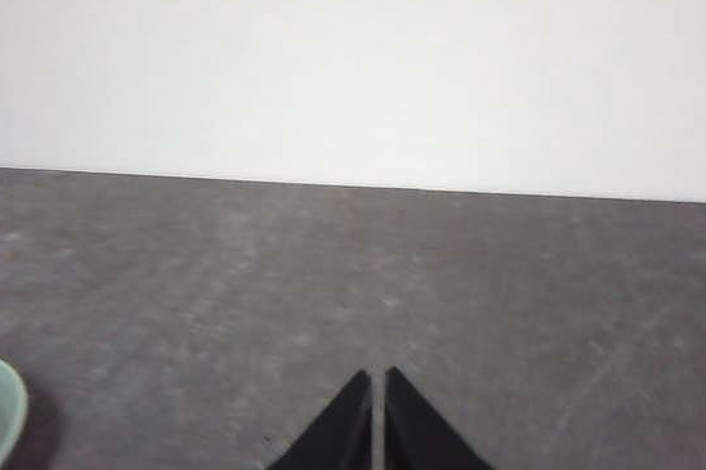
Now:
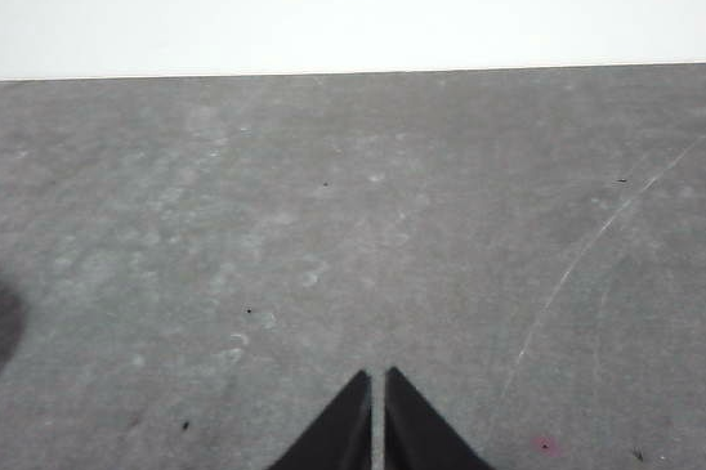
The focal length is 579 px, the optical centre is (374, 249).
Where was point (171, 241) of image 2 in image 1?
[200, 357]
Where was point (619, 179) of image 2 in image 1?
[616, 323]
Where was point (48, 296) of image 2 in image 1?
[83, 408]
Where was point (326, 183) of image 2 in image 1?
[344, 304]
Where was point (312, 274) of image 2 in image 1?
hidden
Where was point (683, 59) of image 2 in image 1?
[682, 198]
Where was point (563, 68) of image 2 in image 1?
[570, 198]
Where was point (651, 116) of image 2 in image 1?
[649, 256]
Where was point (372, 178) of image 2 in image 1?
[388, 302]
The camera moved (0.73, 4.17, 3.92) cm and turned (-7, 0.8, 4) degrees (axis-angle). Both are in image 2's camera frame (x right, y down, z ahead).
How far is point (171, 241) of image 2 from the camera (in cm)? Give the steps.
In image 1: (200, 357)
Lens distortion: small
With the camera's turn undone = (200, 357) rotated by (7, -0.8, -4) degrees = (199, 297)
Shift in y = 297 − 241 = 56 px
Pixels from centre = 297 − 249 = 48 px
Depth = (focal length × move down − pixels from centre × move ahead) ÷ shift = (579 × 4.17 − 48 × 3.92) ÷ 56 = (2414.43 − 188.16) ÷ 56 = 2226.27 ÷ 56 = 39.8 cm
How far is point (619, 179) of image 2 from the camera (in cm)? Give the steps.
In image 1: (616, 323)
Lens distortion: small
With the camera's turn undone = (616, 323) rotated by (7, -0.8, -4) degrees = (607, 235)
Shift in y = 235 − 179 = 56 px
Pixels from centre = 235 − 249 = -14 px
Depth = (focal length × move down − pixels from centre × move ahead) ÷ shift = (579 × 4.17 − (-14) × 3.92) ÷ 56 = (2414.43 − (-54.88)) ÷ 56 = 2469.31 ÷ 56 = 44.1 cm
